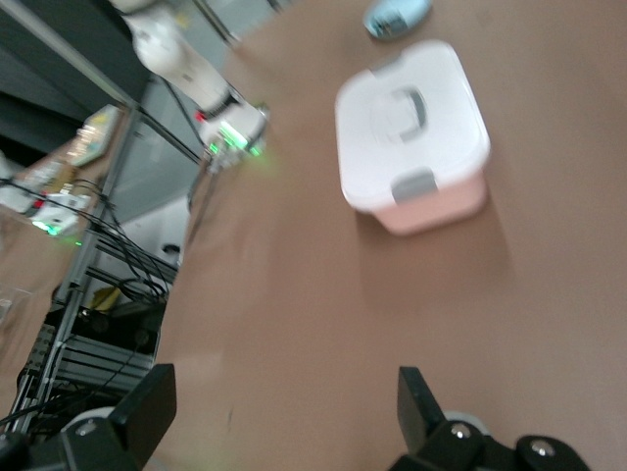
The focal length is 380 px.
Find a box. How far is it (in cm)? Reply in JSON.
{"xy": [414, 141], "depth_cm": 60.7}
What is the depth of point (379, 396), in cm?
60.0
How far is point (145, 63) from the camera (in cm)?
87.9
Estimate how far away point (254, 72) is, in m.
1.374
